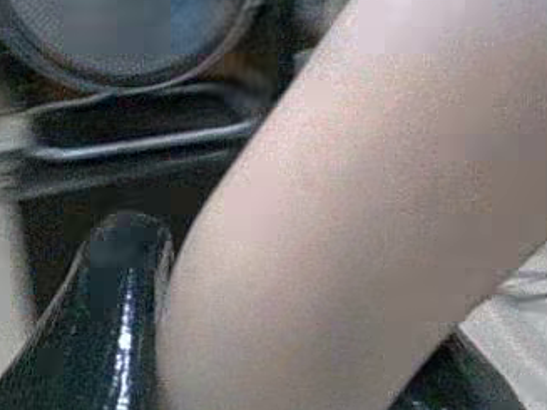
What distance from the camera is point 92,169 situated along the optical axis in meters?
0.957

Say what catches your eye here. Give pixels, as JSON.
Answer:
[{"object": "beige dustpan handle", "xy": [424, 104]}]

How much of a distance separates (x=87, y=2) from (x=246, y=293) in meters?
0.954

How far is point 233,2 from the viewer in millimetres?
980

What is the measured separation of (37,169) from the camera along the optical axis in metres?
0.945

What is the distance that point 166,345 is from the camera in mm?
65

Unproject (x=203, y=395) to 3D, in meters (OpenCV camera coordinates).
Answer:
(-0.007, 0.017, 0.063)

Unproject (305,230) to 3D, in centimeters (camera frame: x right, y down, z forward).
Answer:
(0.3, 0.2, 6.0)

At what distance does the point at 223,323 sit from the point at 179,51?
0.958m

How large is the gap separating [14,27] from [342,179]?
37.86 inches

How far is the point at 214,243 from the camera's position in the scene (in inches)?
2.53

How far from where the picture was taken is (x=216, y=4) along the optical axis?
3.200 feet

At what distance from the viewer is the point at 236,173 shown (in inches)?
2.63

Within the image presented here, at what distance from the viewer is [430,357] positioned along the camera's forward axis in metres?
0.065

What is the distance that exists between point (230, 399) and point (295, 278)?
0.013 meters
